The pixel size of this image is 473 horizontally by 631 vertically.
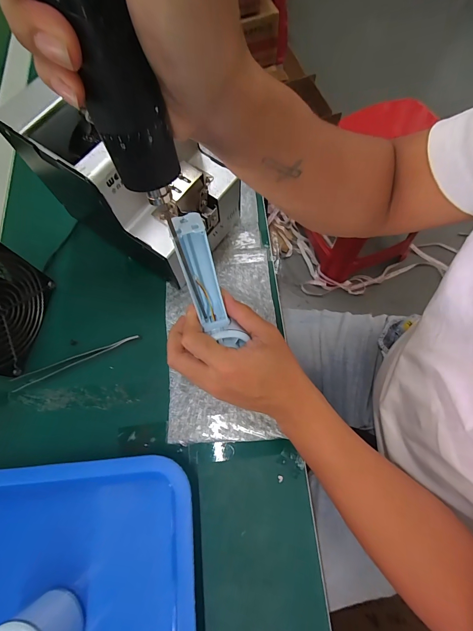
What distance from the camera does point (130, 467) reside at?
27.6cm

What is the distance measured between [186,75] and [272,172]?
88 millimetres

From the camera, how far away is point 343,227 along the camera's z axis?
288 millimetres

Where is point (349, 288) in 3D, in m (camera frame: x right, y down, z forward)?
(0.423, -0.099, 1.126)

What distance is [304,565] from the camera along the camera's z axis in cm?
27.5

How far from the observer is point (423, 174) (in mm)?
252

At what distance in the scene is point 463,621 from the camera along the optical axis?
226 mm

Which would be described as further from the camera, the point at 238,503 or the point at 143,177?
the point at 238,503

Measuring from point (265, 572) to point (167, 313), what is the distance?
0.882ft

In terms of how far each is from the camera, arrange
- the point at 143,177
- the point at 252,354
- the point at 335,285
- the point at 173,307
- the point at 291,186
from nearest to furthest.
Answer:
the point at 143,177
the point at 291,186
the point at 252,354
the point at 173,307
the point at 335,285

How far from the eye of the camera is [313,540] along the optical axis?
0.28 m

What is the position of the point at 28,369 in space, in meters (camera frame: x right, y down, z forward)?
(-0.234, 0.061, 0.340)

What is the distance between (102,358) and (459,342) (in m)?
0.37

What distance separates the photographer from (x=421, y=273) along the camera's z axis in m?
1.10

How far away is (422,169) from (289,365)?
0.651 ft

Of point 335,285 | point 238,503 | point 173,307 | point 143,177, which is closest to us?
point 143,177

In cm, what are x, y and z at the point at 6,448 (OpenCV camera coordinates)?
(-24.2, 14.0, 31.8)

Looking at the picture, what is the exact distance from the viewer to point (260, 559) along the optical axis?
278 mm

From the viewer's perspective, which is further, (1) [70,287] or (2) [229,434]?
(1) [70,287]

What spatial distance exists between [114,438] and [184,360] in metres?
0.12

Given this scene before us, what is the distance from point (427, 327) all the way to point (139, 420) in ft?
1.08

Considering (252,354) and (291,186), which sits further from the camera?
(252,354)

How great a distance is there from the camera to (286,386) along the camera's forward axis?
0.27 m
